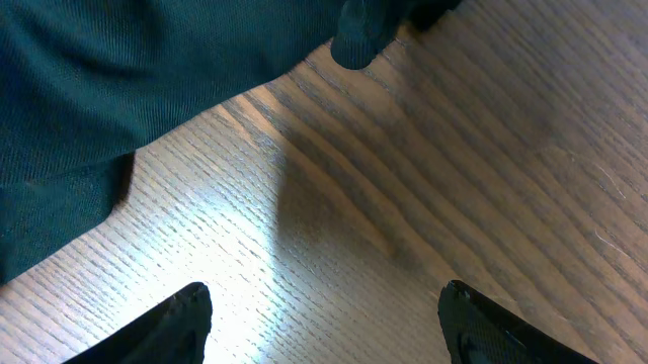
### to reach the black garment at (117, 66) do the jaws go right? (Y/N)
N.

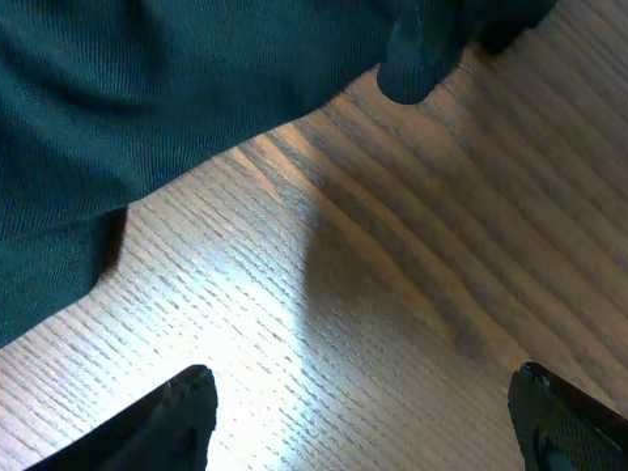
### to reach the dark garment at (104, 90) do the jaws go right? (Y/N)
N.

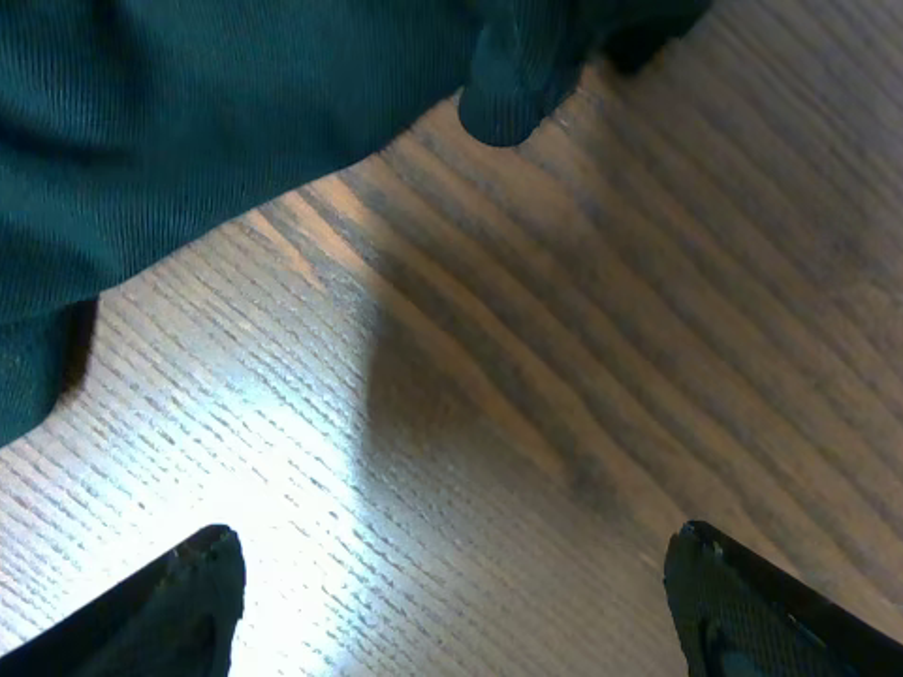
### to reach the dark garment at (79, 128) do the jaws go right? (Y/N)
N.

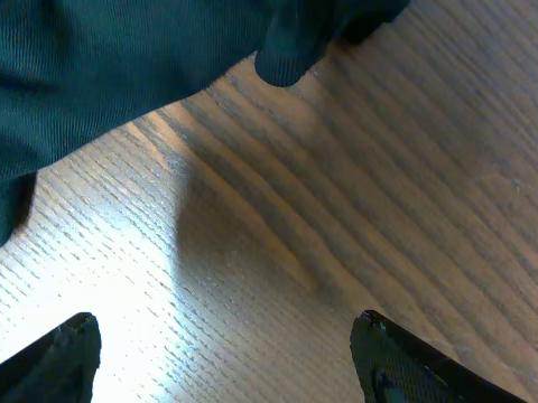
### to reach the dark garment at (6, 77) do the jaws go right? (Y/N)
N.

